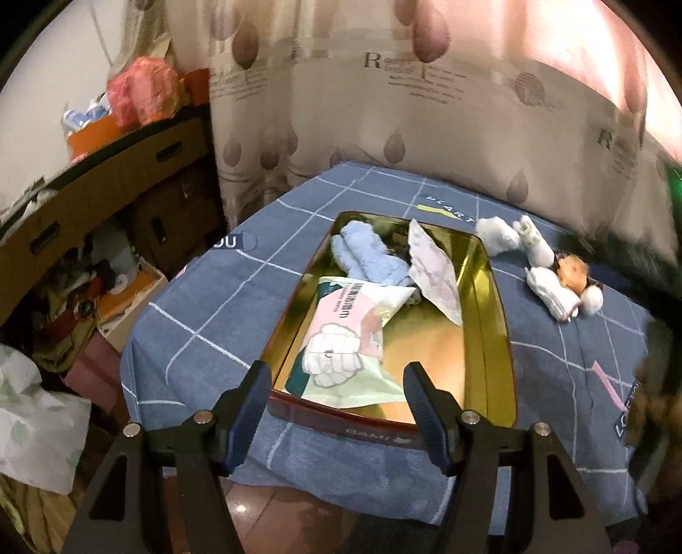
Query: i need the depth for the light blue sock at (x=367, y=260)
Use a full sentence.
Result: In this image, the depth of the light blue sock at (x=367, y=260) is roughly 25.8 cm.
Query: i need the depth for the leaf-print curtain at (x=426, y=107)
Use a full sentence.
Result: In this image, the depth of the leaf-print curtain at (x=426, y=107) is roughly 40.3 cm.
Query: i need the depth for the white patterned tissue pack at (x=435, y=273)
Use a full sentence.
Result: In this image, the depth of the white patterned tissue pack at (x=435, y=273) is roughly 24.8 cm.
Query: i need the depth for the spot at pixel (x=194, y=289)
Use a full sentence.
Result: In this image, the depth of the spot at pixel (x=194, y=289) is roughly 26.9 cm.
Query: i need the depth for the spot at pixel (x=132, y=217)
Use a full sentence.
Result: In this image, the depth of the spot at pixel (x=132, y=217) is roughly 56.7 cm.
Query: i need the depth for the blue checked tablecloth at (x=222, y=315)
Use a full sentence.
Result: In this image, the depth of the blue checked tablecloth at (x=222, y=315) is roughly 24.6 cm.
